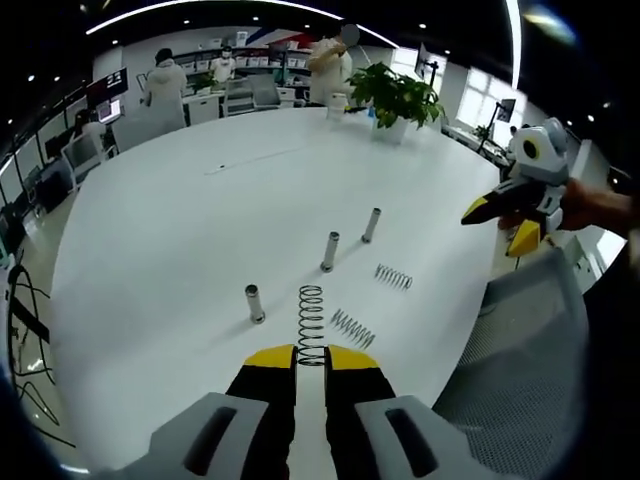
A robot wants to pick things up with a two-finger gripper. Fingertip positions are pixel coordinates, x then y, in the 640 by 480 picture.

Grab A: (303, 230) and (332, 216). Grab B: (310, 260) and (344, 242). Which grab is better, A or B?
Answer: B

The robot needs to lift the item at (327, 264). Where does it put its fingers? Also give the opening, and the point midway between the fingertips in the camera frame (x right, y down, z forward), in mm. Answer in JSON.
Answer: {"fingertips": [[316, 261], [341, 244]], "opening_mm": 44, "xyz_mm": [18, 4, 257]}

